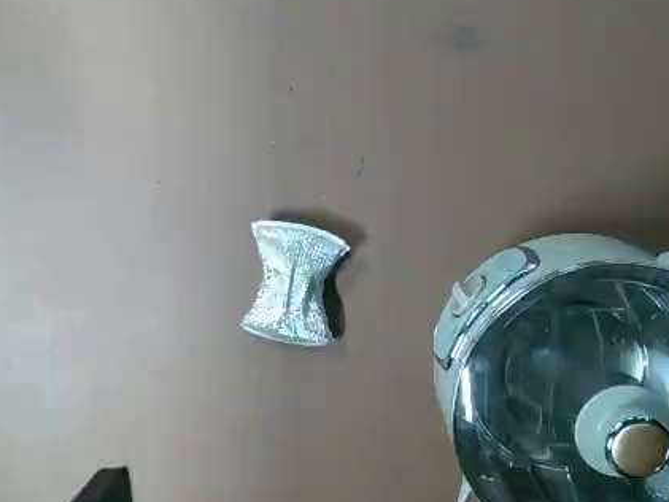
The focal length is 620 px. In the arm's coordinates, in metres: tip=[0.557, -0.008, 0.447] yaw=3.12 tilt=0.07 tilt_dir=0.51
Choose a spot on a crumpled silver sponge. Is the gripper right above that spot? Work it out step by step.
Crumpled silver sponge: pixel (293, 286)
Where the gripper would land: (374, 245)
Offset right in the picture ≈ -0.076 m
Offset up in the picture ≈ -0.036 m
Picture right, in the arm's axes = (cos(yaw), sin(yaw)) = (cos(3.12), sin(3.12)) = (-1.000, 0.022)
Picture up, in the arm's axes = (-sin(yaw), cos(yaw)) = (-0.022, -1.000)
Move = offset right · picture right + offset up · picture up = -0.076 · (-1.000, 0.022) + (-0.036) · (-0.022, -1.000) = (0.077, 0.034) m
Goal = tip + move = (0.557, -0.008) + (0.077, 0.034) = (0.634, 0.026) m
Length of the move = √(0.077² + 0.034²) = 0.084 m
Lined up (within 0.02 m)? 0.084 ≥ 0.02, so no
